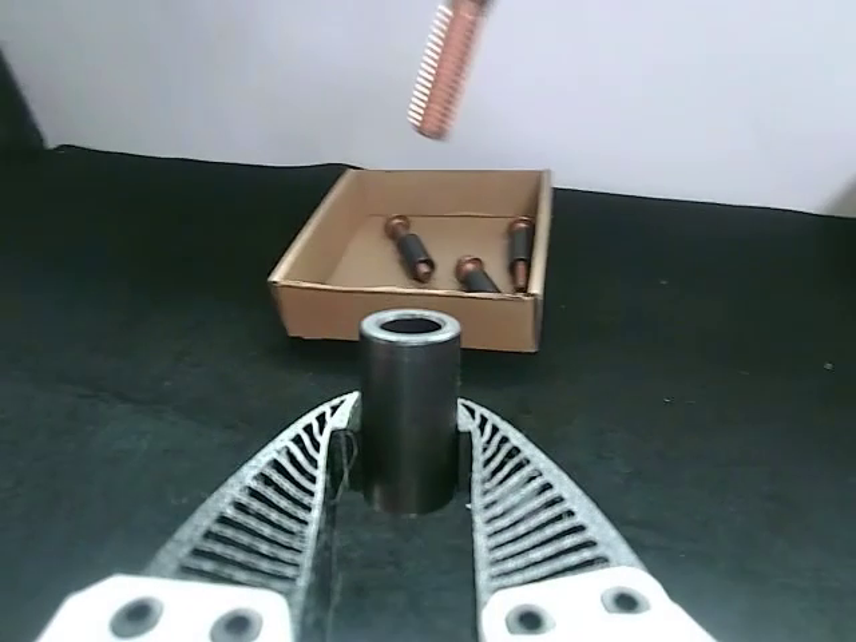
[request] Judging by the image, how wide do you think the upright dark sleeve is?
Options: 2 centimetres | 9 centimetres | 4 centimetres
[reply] 2 centimetres
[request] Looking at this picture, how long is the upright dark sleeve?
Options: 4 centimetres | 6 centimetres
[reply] 4 centimetres
